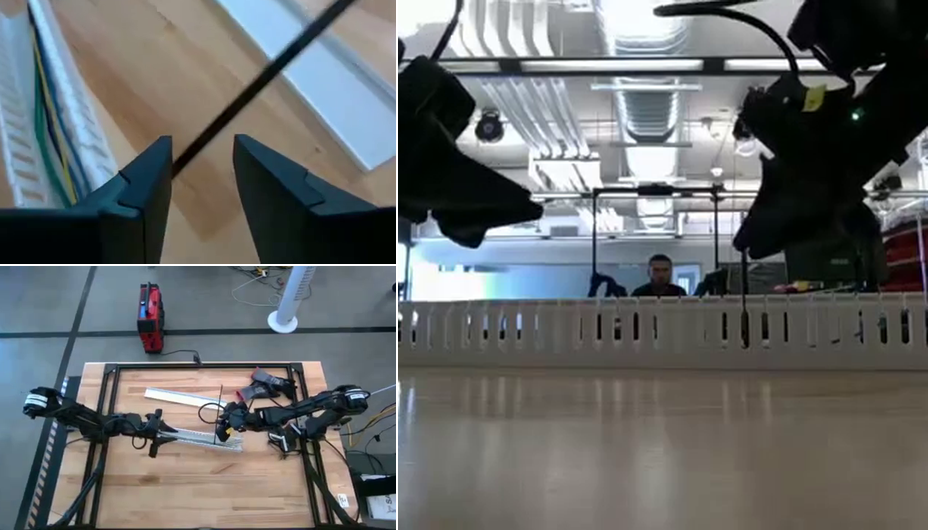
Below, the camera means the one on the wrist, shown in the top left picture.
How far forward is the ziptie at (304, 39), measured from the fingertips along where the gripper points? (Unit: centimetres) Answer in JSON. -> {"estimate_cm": 13.5}
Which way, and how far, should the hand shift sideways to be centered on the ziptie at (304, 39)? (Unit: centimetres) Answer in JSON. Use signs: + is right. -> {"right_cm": 8.2}
